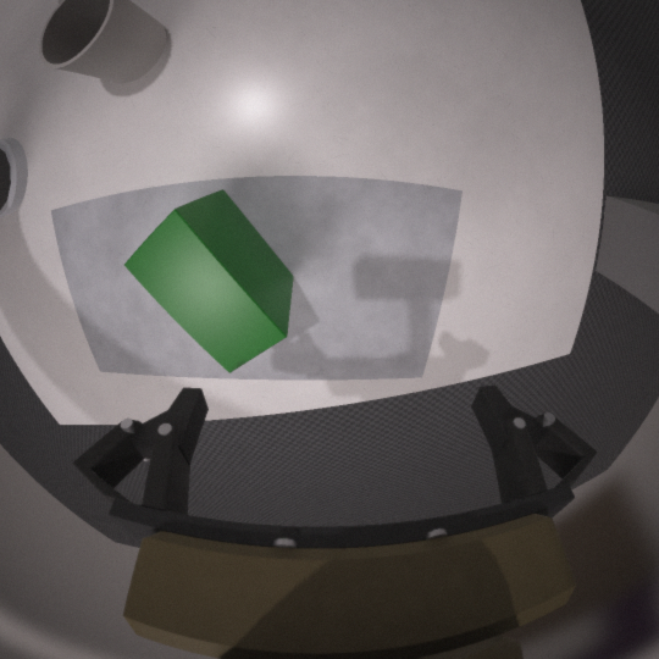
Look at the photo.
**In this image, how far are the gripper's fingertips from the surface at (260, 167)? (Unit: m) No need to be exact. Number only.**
0.19

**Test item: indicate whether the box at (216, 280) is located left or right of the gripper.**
left

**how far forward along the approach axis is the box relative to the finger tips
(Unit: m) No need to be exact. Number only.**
0.07

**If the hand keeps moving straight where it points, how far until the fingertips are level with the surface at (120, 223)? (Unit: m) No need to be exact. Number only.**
0.17

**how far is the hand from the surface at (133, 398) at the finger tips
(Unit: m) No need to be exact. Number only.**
0.35

